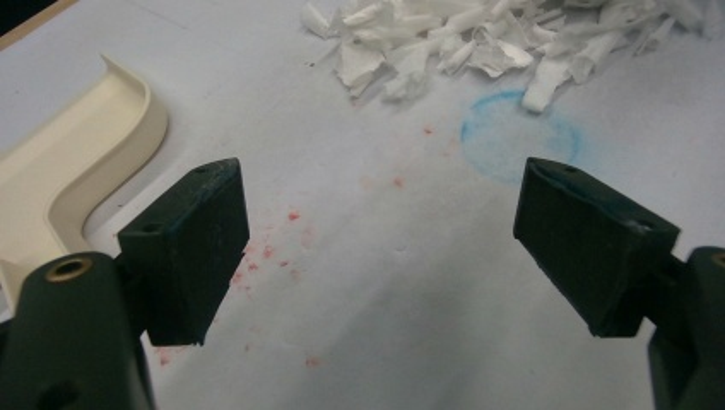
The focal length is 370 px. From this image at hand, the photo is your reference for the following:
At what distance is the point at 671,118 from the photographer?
14.1 cm

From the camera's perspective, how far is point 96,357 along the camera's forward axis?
0.050 m

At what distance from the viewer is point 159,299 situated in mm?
73

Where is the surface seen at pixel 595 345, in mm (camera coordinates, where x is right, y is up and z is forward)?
(68, -41, 108)

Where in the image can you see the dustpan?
(69, 171)

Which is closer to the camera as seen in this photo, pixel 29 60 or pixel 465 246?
pixel 465 246

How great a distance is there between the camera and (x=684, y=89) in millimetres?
147

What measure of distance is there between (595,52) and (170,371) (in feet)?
0.721

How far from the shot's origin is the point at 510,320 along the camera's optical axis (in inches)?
4.60

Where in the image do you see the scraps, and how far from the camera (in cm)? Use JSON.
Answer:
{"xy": [477, 43], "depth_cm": 18.4}

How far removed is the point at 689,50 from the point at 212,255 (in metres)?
0.202

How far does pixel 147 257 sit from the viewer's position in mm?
70

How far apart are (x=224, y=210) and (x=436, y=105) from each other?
11.5 cm

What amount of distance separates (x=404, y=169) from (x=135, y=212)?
12.9 cm

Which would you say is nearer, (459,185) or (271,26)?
(459,185)

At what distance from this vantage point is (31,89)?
0.859 feet

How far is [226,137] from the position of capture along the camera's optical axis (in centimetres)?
19.0

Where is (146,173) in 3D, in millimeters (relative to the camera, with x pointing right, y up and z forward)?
(-110, 16, 188)

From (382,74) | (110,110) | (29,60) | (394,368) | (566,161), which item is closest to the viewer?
(394,368)
